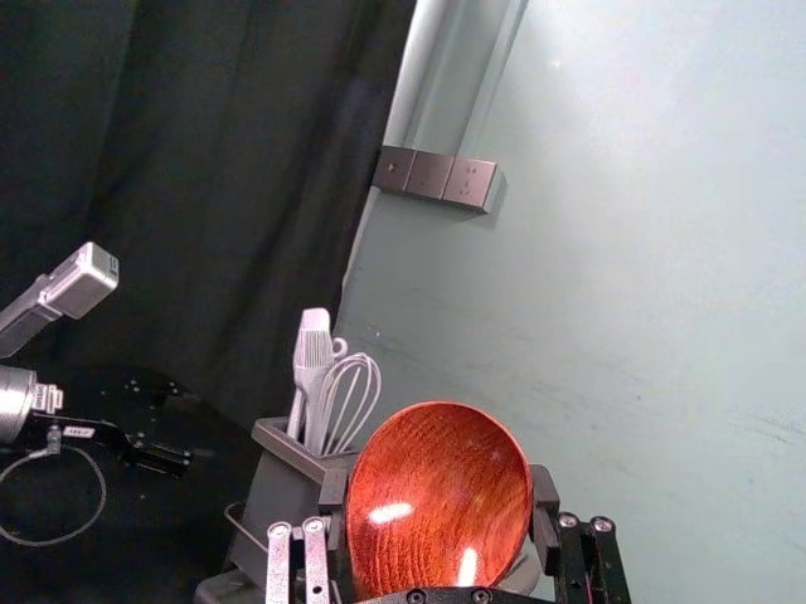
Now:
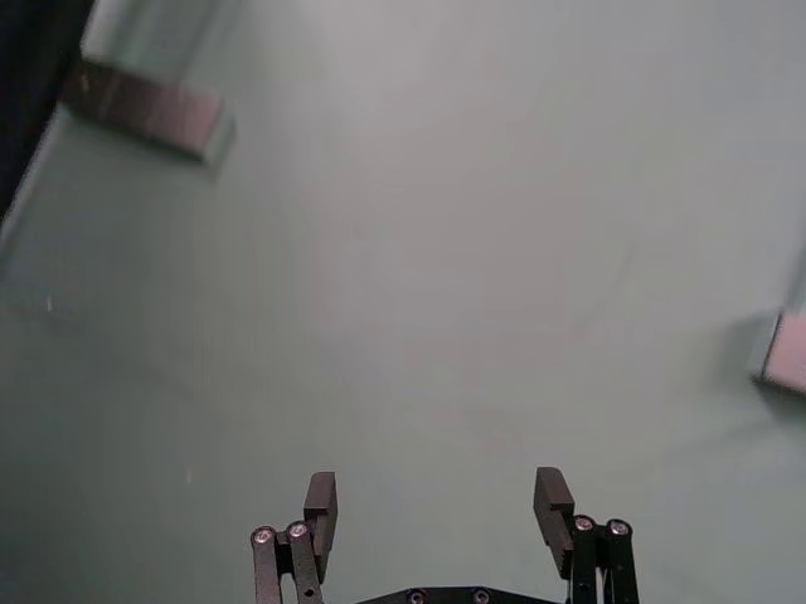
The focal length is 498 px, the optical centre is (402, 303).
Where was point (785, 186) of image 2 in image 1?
out of view
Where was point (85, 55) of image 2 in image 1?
[387, 146]
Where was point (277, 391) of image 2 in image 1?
[565, 399]
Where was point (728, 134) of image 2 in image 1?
out of view
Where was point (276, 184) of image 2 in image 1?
[546, 223]
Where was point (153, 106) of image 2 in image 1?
[442, 176]
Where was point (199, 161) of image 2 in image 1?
[480, 213]
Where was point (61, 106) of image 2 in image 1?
[373, 186]
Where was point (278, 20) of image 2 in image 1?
[533, 84]
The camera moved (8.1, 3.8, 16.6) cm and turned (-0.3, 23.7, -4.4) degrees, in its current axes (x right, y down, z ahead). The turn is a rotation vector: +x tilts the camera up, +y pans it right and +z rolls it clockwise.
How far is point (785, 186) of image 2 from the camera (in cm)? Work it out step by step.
Same point in image 1: out of view, so can't triangulate
Estimated depth ≈ 66.5 cm
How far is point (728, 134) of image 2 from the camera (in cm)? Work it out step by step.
Same point in image 1: out of view, so can't triangulate
Estimated depth ≈ 68.1 cm
